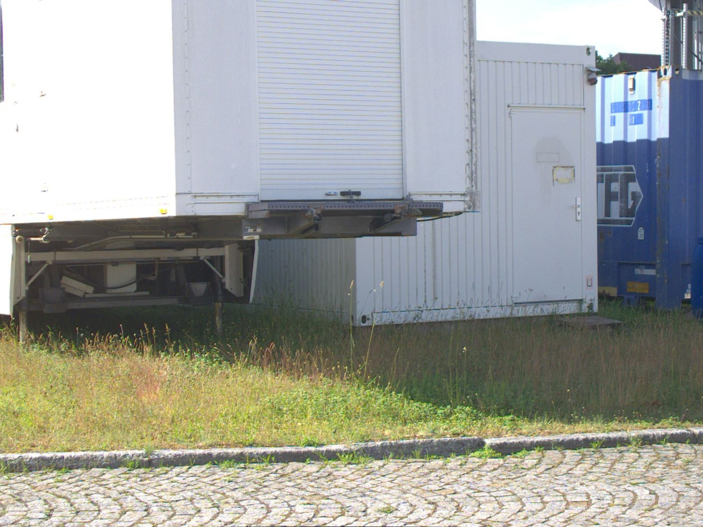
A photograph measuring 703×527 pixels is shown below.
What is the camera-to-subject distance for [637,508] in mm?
7675

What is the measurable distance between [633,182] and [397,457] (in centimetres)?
887

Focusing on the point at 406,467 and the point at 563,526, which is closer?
the point at 563,526

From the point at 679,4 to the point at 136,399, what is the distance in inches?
642

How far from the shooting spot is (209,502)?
800 cm

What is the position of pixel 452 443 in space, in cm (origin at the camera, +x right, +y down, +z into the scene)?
(64, 112, 947)

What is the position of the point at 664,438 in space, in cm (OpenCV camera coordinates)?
(198, 110, 955)

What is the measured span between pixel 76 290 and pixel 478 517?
7.60m

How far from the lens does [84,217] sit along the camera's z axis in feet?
39.4

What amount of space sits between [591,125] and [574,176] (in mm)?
567

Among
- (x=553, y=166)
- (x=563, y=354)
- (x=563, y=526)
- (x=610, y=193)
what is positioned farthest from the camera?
(x=610, y=193)

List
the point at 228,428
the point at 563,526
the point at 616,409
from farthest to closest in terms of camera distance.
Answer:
the point at 616,409, the point at 228,428, the point at 563,526

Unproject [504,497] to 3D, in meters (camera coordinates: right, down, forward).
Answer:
(0.81, 1.24, 8.06)

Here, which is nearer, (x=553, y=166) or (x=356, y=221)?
(x=356, y=221)

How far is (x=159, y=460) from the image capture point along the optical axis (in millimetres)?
9018

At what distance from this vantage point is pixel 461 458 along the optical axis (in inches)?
364

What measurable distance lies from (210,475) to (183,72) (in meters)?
2.86

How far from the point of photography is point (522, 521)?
7.35 m

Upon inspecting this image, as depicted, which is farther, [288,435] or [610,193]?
[610,193]

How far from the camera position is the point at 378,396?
409 inches

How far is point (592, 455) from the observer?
30.4ft

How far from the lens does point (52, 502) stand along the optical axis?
805 cm

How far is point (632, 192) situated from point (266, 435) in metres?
8.89
